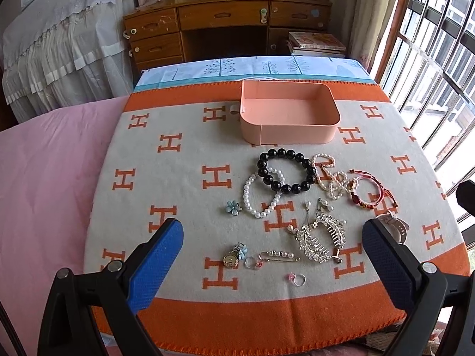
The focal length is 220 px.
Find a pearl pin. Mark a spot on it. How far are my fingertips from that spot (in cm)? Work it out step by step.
Where the fingertips would meet: at (269, 216), depth ≈ 13.1 cm
Pearl pin: at (279, 256), depth ≈ 26.7 cm
Forward = object depth - fingertip depth = 26.7 - 13.1 = 13.6 cm
Right of the fingertips ≈ 1.2 cm
Down from the fingertips ≈ 9.2 cm
Straight-line distance = √(forward² + right² + down²) = √(13.6² + 1.2² + 9.2²) = 16.5 cm
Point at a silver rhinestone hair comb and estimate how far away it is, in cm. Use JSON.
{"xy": [321, 238], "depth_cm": 28.5}
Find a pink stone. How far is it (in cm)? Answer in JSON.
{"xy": [297, 278], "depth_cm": 25.0}
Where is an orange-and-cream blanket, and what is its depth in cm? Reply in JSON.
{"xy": [187, 175], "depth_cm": 33.6}
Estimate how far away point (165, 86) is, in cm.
48.4
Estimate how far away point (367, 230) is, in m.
0.10
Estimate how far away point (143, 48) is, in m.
1.02
